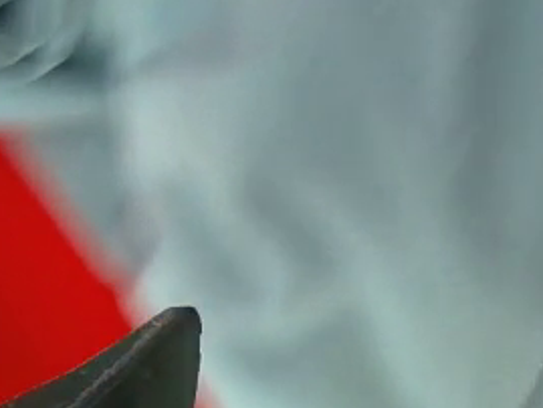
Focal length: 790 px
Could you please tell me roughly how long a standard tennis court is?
A standard tennis court is about 23.8 metres (78 feet) long.
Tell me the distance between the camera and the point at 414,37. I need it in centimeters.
16.4 centimeters.
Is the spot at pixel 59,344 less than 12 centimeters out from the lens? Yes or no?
No.
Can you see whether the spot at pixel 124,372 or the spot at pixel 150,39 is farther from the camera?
The spot at pixel 150,39.
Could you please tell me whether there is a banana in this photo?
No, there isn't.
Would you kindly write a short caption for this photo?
A blurry close-up of pale, softly creased fabric beside a patch of bright red, with a dark gripper tip at the bottom.
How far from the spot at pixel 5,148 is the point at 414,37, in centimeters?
11.3 centimeters.
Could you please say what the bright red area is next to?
The bright red area is next to the pale blue-grey fabric.
